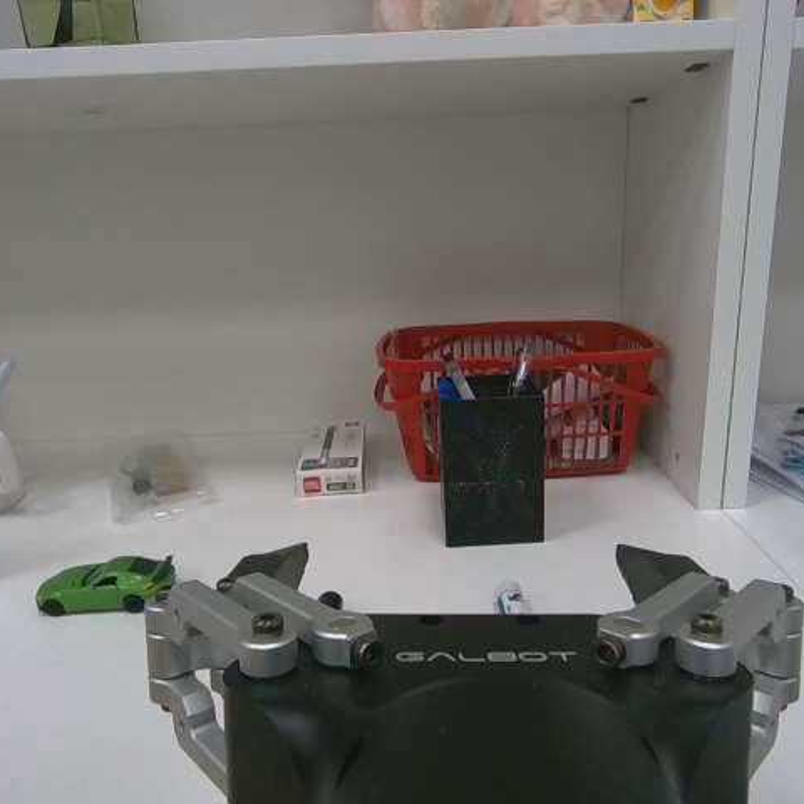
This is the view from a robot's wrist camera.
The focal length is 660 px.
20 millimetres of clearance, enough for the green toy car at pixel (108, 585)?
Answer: No
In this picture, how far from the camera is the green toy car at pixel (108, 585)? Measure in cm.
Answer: 40.4 centimetres from the camera.
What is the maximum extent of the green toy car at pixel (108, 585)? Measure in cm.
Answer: It measures roughly 8.6 centimetres.
